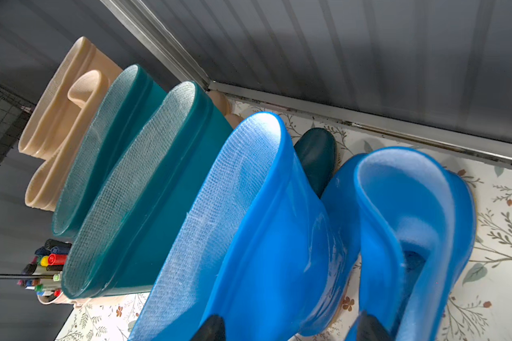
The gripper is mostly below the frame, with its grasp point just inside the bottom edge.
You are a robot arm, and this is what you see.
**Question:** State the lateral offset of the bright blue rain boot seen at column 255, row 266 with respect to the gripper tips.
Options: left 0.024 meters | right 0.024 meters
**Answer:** left 0.024 meters

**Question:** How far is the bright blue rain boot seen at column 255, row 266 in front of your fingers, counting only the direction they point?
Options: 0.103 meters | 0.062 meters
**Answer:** 0.062 meters

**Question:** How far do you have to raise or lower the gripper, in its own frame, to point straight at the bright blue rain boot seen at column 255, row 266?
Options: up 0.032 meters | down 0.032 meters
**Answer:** down 0.032 meters

